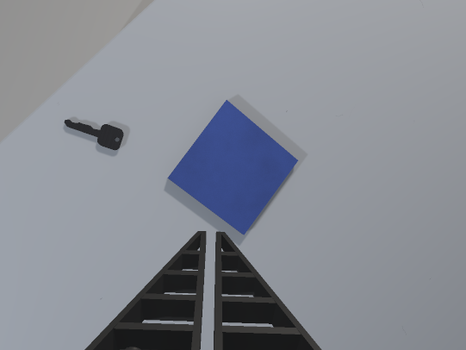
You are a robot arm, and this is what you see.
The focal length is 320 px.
> does the gripper's pointing line pass within 2 cm of the tile at (233, 168)
True or false?
false
> distance from fingertips to the key at (102, 134)? No need to be exact.
18 cm
> aligned with point (269, 7) within 5 cm? True or false?
false
> Fingertips to point (34, 133): how far? No need to be exact.
21 cm
> tcp to the tile at (233, 168) along the approach axis, how far
No need to be exact.
15 cm
> Hey, is point (282, 298) within 9 cm of your fingertips right now? True or false?
false
> Ignoring left-right and up-down, how far ahead of the fingers along the tool axis is point (269, 7)? No need to be exact.
24 cm
